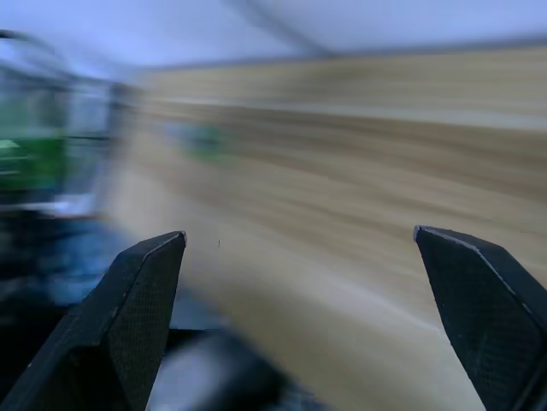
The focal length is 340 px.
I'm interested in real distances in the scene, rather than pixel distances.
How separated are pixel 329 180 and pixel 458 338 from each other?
218 millimetres

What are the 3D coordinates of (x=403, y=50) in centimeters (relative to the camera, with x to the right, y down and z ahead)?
(10.8, -12.9, 27.2)

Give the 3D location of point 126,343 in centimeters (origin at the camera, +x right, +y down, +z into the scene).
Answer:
(-2.8, 2.6, 6.3)

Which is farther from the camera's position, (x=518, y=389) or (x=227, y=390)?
(x=227, y=390)

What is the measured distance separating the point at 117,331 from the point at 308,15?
0.986ft

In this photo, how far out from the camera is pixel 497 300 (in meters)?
0.07

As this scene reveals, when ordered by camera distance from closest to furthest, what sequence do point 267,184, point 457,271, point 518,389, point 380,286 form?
point 518,389
point 457,271
point 380,286
point 267,184

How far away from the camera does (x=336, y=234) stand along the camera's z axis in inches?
10.96

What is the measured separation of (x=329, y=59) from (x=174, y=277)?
0.929 feet

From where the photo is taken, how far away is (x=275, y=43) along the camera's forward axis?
1.159 ft

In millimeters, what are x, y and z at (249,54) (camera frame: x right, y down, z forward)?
(-30, -186, 403)

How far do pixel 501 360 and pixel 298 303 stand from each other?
23.6 centimetres

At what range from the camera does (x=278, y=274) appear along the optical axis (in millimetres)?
313

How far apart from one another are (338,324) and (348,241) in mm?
68

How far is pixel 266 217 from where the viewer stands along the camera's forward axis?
33.3 centimetres

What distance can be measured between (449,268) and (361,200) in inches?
7.29

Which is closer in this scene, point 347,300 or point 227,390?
point 347,300

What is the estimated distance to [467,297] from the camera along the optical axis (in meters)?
0.08

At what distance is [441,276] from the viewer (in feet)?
0.29

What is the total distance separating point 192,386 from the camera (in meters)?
0.43

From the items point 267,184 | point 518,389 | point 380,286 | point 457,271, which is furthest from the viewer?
point 267,184

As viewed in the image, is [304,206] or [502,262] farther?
[304,206]

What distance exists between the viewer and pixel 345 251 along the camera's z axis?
0.27 meters
